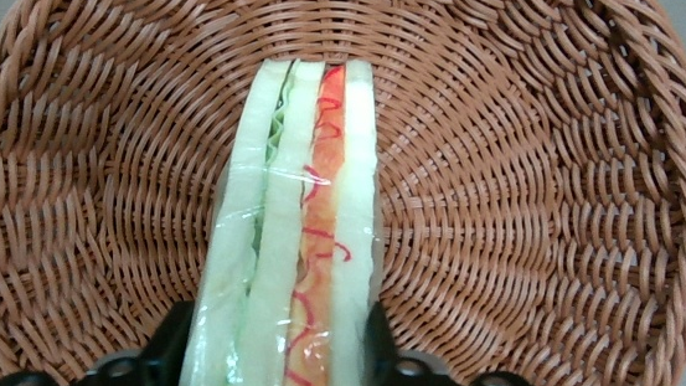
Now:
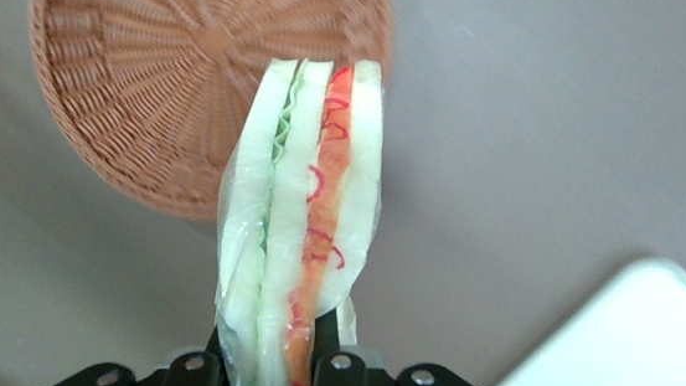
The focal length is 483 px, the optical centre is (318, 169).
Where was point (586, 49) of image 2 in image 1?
out of view
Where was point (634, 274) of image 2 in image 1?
out of view
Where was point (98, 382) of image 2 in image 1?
on the gripper
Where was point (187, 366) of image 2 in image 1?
on the gripper
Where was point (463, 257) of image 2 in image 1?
out of view
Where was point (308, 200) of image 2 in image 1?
moved
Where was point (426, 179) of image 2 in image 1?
out of view
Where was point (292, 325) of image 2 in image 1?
moved
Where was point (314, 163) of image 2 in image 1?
moved
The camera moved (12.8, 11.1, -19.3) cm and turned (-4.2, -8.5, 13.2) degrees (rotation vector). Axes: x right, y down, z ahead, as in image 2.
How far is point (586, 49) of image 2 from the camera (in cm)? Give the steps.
Same point in image 1: out of view, so can't triangulate
Depth ≈ 39.0 cm
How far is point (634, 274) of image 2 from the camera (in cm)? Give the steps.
Same point in image 1: out of view, so can't triangulate
Depth ≈ 42.5 cm
